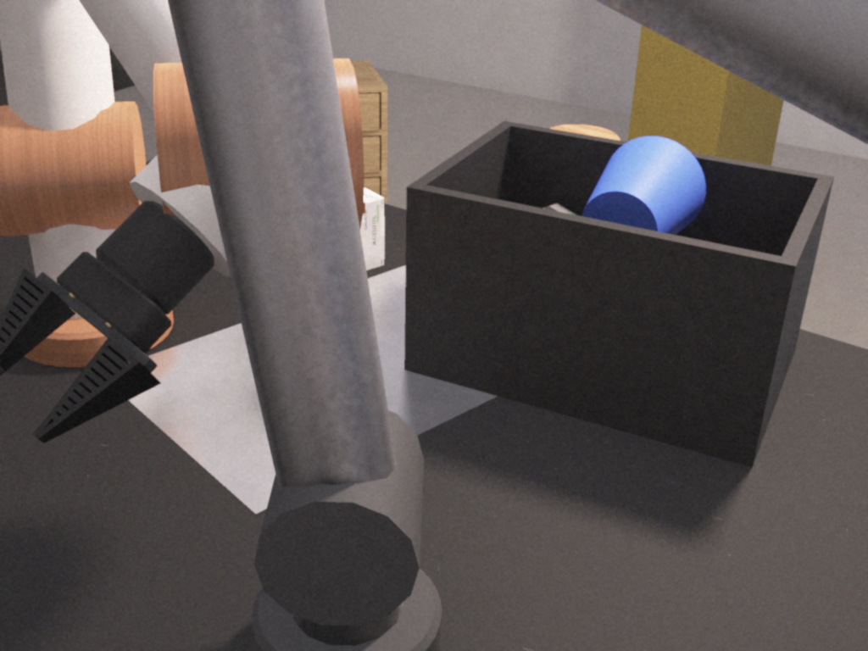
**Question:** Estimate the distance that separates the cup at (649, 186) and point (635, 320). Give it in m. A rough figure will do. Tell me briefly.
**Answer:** approx 0.11 m

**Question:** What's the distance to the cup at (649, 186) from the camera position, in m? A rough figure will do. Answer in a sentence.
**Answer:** I'd estimate 0.80 m.

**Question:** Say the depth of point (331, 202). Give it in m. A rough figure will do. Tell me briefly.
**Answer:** 0.45 m from the camera.

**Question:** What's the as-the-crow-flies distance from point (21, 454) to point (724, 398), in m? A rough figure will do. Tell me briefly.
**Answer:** ~0.53 m

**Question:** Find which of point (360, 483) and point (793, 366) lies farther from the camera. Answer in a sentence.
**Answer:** Point (793, 366), it's more distant.

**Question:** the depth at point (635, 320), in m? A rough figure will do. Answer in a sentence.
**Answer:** The camera is 0.77 m from point (635, 320).

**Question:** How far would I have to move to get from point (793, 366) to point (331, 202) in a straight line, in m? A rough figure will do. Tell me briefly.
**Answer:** 0.60 m or so.

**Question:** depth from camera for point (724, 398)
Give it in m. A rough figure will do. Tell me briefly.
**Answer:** Somewhere near 0.76 m.

